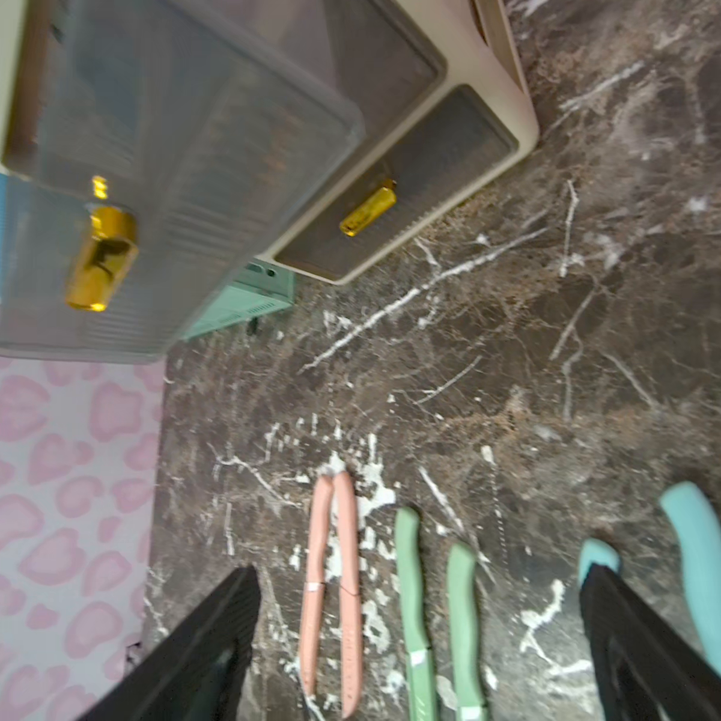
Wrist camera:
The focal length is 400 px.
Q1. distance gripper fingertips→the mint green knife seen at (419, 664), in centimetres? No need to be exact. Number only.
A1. 23

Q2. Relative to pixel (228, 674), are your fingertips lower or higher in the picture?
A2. higher

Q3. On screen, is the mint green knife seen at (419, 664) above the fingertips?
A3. no

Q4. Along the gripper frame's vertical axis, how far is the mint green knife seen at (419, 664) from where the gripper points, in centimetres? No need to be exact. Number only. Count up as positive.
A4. -20

